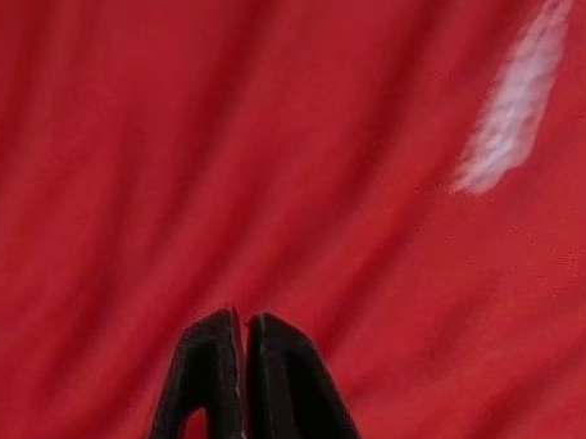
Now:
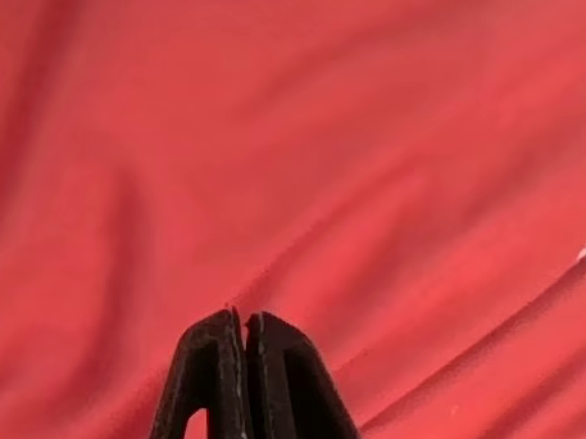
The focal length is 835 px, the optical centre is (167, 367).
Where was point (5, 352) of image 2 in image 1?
[37, 270]
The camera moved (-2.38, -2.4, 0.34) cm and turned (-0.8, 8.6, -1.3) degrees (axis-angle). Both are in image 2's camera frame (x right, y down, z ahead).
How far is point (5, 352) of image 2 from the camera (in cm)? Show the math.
Same point in image 1: (37, 270)
Lens distortion: small
Without the rotation = (37, 270) rotated by (0.8, -8.6, 1.3) degrees = (-93, 250)
Disparity in y = 250 - 352 = -102 px
Pixels from centre = 250 - 367 = -117 px
Depth = (focal length · move down - pixels from centre · move ahead) / disparity = (835 · (-2.4) - (-117) · 0.34) / (-102) = (-2004 - (-39.78)) / (-102) = -1964.22 / (-102) = 19.3 cm
